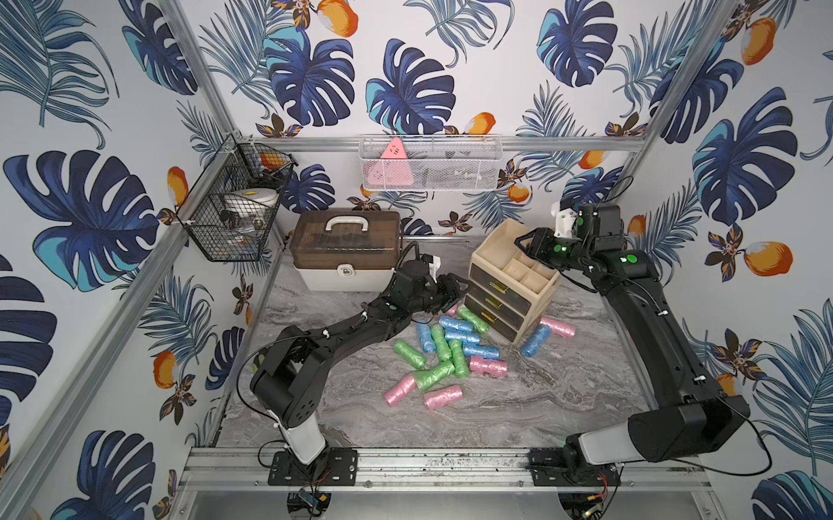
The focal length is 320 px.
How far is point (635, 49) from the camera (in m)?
0.79
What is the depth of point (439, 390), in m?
0.86
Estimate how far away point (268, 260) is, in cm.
120.1
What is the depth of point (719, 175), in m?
0.73
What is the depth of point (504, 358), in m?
0.94
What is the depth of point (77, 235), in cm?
52.1
